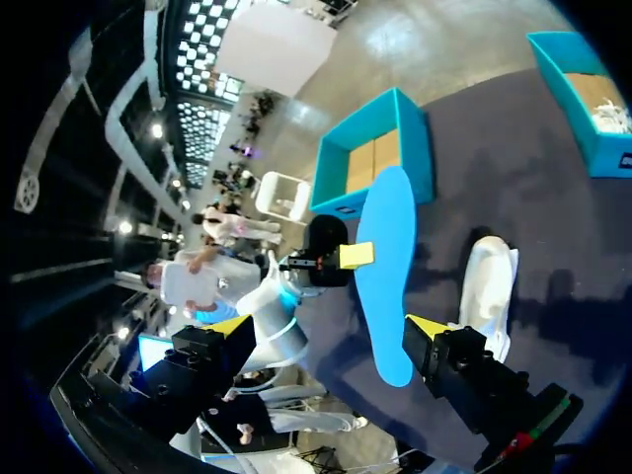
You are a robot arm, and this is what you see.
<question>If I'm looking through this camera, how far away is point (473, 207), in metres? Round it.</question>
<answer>approximately 0.37 m</answer>
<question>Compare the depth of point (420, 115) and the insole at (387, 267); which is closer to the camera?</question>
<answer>the insole at (387, 267)</answer>
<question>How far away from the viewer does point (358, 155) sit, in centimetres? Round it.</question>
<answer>approximately 73 cm</answer>
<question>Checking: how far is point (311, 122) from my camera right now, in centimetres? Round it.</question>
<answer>approximately 336 cm</answer>
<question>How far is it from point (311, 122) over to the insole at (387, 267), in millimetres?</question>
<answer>approximately 3891 mm</answer>
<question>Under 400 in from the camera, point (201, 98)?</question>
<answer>yep</answer>
